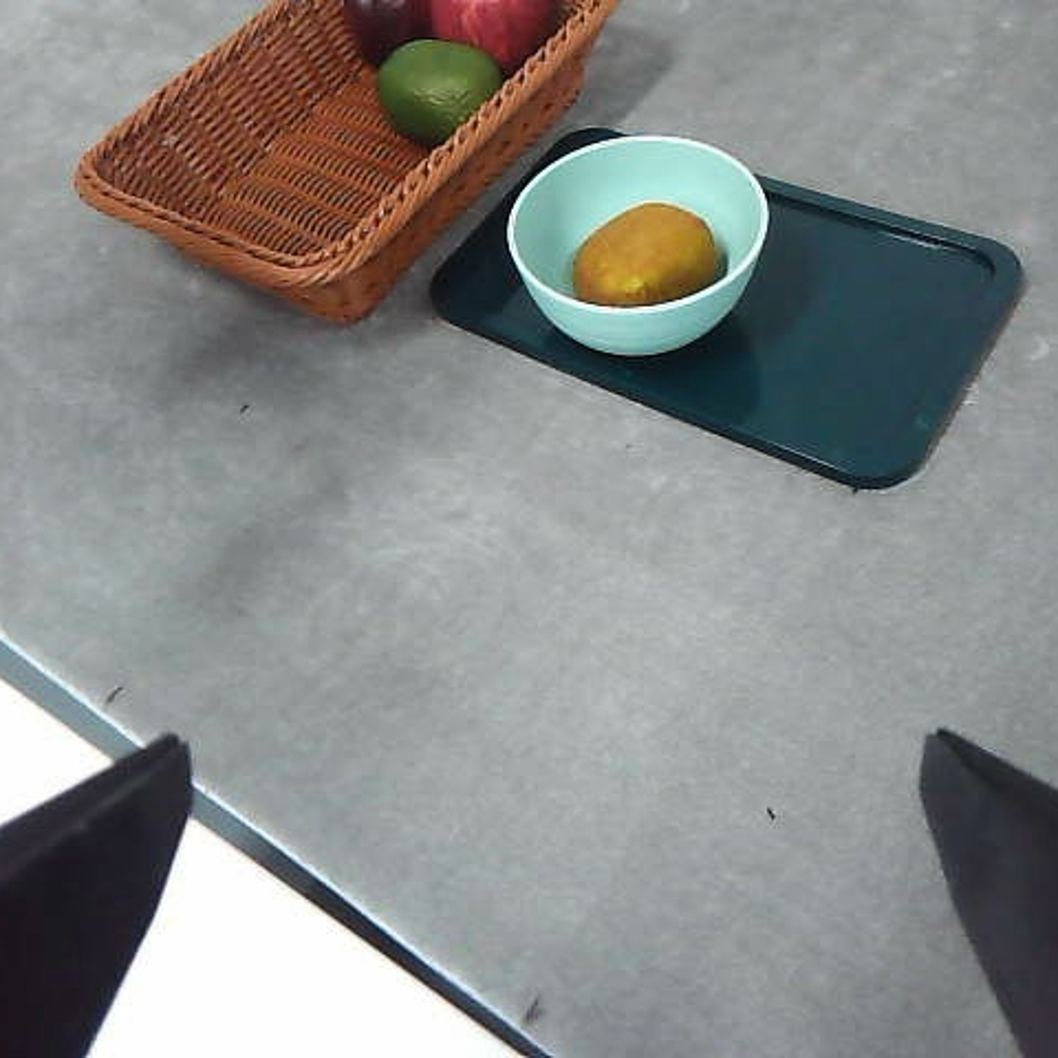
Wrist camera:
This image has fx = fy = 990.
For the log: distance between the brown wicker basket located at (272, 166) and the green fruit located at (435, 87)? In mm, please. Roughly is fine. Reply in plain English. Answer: The Euclidean distance from the brown wicker basket located at (272, 166) to the green fruit located at (435, 87) measures 119 millimetres.
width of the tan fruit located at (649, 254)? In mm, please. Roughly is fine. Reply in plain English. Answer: To fit around the tan fruit located at (649, 254), the fingers should spread 67 millimetres.
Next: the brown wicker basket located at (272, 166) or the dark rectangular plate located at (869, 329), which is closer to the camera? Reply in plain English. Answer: In the depth comparison of the brown wicker basket located at (272, 166) and the dark rectangular plate located at (869, 329), the closer one is the dark rectangular plate.
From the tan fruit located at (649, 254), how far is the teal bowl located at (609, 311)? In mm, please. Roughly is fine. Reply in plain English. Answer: The tan fruit located at (649, 254) and the teal bowl located at (609, 311) are 43 millimetres apart.
